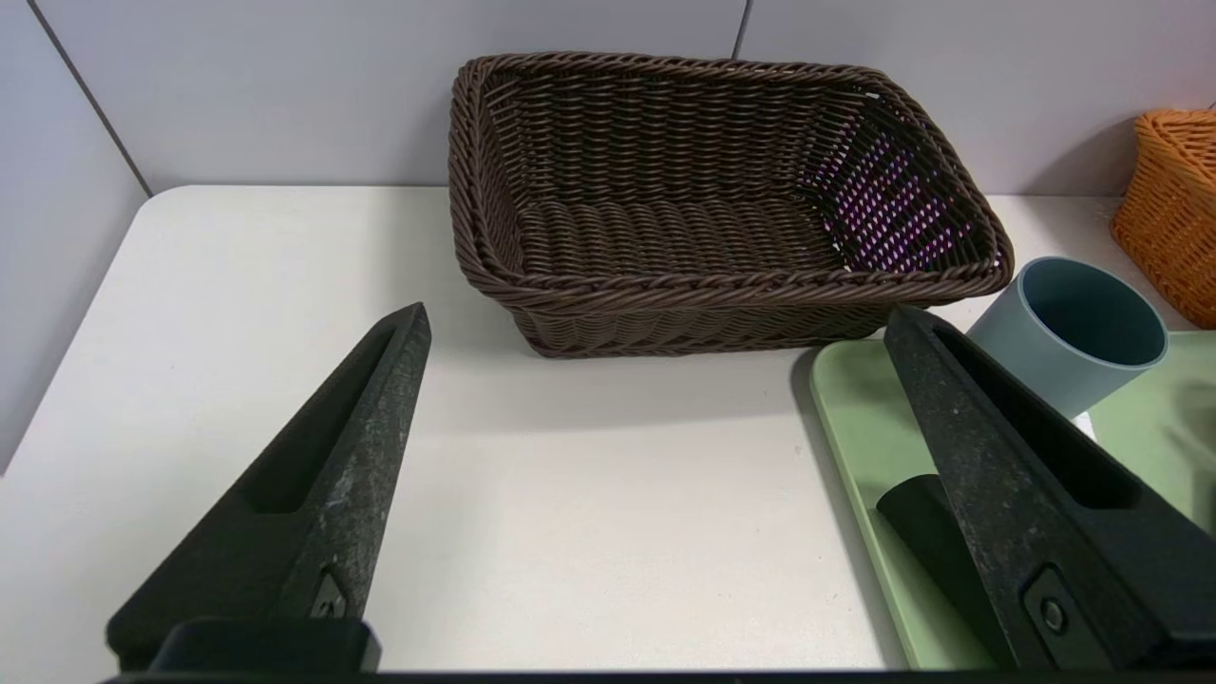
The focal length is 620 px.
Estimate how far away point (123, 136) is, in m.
0.394
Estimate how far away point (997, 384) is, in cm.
9.3
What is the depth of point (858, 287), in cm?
29.9
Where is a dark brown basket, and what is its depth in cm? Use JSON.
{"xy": [711, 205], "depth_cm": 45.7}
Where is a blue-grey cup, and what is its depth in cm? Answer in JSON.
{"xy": [1066, 310], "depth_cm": 33.1}
